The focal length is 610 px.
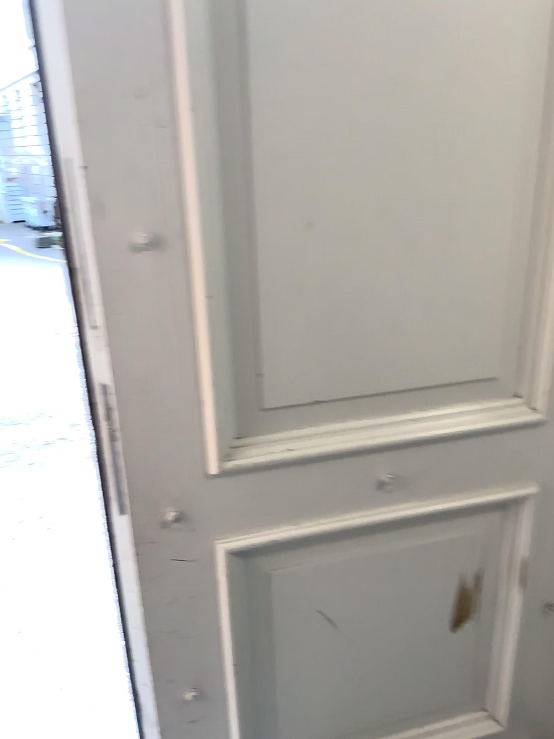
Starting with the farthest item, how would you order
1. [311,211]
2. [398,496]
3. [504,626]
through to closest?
[504,626] > [398,496] > [311,211]

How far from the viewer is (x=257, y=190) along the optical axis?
81cm

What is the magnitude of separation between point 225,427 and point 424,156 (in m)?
0.48

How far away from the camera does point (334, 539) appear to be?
1.03 metres

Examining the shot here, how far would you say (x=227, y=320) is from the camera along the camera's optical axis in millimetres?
864

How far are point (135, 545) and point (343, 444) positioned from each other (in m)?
0.35

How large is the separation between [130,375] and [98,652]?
165cm

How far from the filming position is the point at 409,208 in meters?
0.87

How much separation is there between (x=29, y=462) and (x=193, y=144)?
315cm

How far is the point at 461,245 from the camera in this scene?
35.8 inches

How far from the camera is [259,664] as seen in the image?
3.54 feet

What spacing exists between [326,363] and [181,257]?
0.88 ft

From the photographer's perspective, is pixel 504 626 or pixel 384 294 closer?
pixel 384 294

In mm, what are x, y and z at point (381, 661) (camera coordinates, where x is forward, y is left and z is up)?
(1146, -196, -559)

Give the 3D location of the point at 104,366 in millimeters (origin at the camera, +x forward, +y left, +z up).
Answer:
(841, 235, -7)

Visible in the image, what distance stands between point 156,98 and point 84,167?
122 mm

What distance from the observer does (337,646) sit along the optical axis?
3.63ft

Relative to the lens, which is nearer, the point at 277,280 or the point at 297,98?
the point at 297,98

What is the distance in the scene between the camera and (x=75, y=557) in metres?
2.64

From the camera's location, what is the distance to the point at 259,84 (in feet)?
2.52

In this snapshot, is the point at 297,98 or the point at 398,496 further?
the point at 398,496

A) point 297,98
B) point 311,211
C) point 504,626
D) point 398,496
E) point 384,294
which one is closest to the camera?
point 297,98

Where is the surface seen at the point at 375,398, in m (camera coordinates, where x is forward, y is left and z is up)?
(0.97, -0.16, -0.06)
